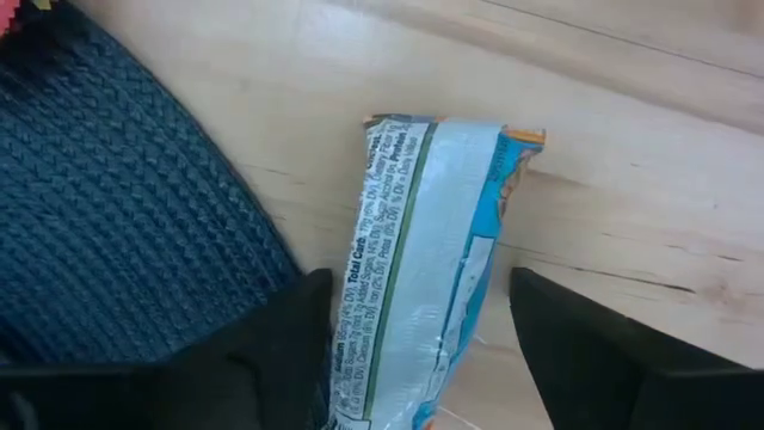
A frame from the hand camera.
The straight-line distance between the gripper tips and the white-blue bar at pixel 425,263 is 1 in.
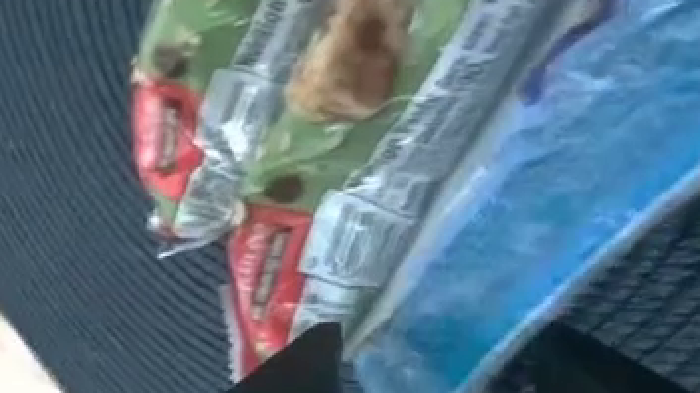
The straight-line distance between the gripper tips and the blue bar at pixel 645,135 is 2 in.
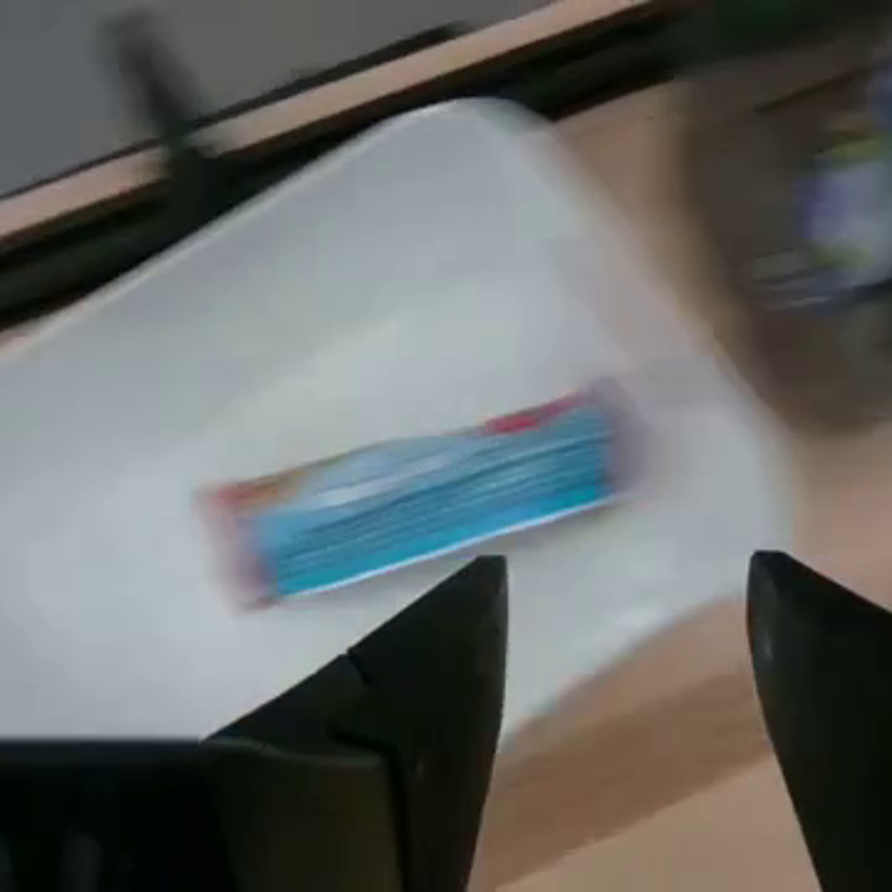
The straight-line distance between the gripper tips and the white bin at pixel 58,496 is 8 in.
